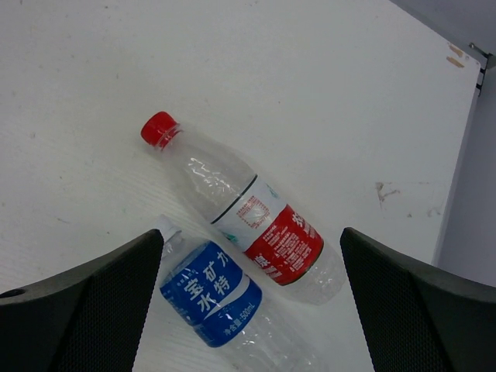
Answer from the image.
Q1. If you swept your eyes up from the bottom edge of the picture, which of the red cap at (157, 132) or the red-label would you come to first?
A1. the red-label

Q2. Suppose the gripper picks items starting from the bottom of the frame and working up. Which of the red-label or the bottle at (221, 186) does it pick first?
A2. the red-label

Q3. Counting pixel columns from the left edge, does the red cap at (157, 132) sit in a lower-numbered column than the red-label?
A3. yes

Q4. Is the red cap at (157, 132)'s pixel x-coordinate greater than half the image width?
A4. no

